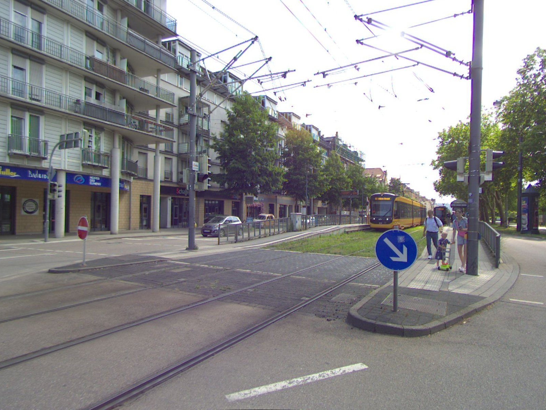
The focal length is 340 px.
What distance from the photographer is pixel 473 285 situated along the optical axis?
7.63 meters

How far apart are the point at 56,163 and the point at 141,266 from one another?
554 inches

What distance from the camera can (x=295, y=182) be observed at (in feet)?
162

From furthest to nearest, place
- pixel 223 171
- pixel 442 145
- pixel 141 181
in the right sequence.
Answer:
pixel 442 145, pixel 223 171, pixel 141 181

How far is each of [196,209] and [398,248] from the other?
32509mm

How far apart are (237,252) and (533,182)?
135 feet

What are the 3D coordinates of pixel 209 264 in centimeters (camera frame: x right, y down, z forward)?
(-187, 170, 985)

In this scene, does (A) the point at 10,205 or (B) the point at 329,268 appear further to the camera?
(A) the point at 10,205

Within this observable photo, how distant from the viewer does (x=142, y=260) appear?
9.95 metres

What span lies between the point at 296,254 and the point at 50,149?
47.2 feet

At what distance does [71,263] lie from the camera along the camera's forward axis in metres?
10.1

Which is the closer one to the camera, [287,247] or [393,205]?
[287,247]

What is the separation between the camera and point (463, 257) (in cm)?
954

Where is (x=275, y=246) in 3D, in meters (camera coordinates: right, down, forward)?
(0.11, 1.77, 14.96)

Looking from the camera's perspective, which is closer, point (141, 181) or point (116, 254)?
point (116, 254)

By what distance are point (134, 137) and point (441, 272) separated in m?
23.2

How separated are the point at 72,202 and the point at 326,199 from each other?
48631mm

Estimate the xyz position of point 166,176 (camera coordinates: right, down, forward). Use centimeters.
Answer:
(-1049, -270, 3272)

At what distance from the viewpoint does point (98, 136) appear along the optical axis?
22025 millimetres

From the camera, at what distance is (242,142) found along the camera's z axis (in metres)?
32.8

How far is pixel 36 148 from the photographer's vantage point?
18.0m

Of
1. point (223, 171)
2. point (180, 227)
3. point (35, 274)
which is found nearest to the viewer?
point (35, 274)

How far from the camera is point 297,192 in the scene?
49.0 metres
